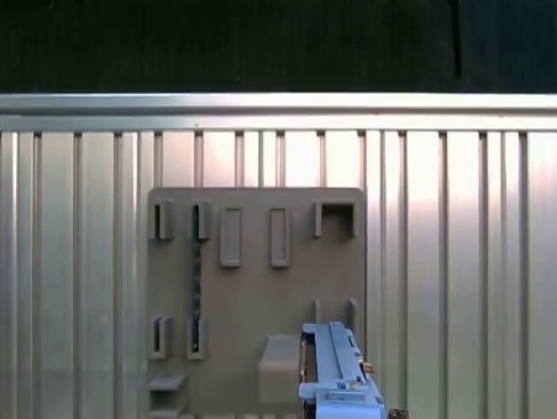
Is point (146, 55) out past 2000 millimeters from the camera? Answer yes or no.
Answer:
No
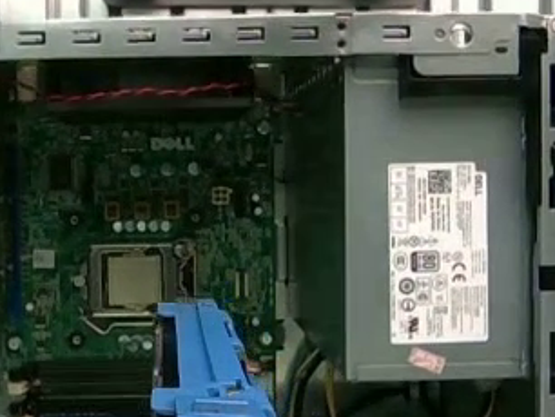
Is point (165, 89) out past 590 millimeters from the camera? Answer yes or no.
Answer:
No
